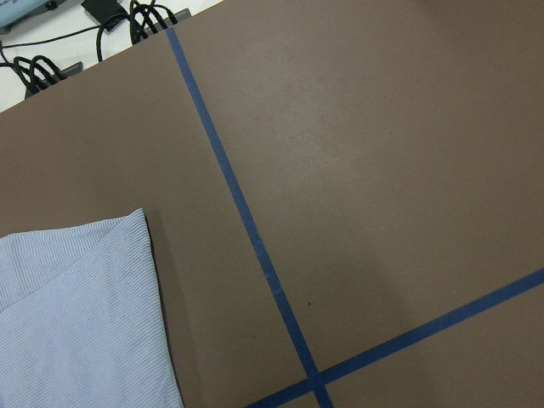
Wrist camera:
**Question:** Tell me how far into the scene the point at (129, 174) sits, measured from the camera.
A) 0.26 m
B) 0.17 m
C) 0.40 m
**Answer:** C) 0.40 m

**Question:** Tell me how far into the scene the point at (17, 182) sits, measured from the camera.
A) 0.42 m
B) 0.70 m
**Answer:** A) 0.42 m

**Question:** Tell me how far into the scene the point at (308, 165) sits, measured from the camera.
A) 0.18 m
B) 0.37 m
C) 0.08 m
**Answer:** B) 0.37 m

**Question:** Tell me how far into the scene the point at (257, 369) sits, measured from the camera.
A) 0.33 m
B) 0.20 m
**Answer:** A) 0.33 m

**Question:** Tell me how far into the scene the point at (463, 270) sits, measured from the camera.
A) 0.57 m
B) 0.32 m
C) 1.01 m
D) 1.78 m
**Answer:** B) 0.32 m

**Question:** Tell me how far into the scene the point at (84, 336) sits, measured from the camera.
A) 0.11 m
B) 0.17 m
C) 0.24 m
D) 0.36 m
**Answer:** D) 0.36 m

